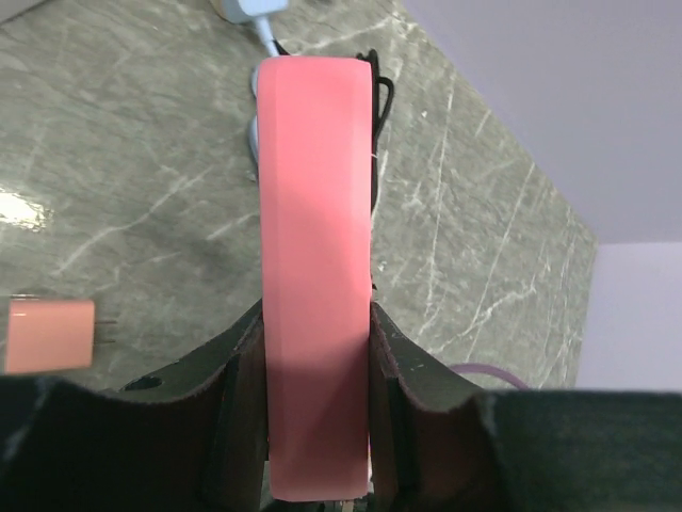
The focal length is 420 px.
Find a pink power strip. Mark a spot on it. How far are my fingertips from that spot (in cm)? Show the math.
Where the fingertips would meet: at (322, 308), depth: about 14.9 cm
Pink power strip: at (313, 98), depth: about 10.5 cm
Ahead = object depth - fingertip depth = 10.5 - 14.9 = -4.4 cm
Right of the fingertips: about -0.1 cm
Down from the fingertips: about -5.8 cm
Total distance = sqrt(ahead^2 + right^2 + down^2) = sqrt((-4.4)^2 + (-0.1)^2 + (-5.8)^2) = 7.3 cm
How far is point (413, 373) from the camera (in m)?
0.083
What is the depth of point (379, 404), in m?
0.093
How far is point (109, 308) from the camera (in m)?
0.283
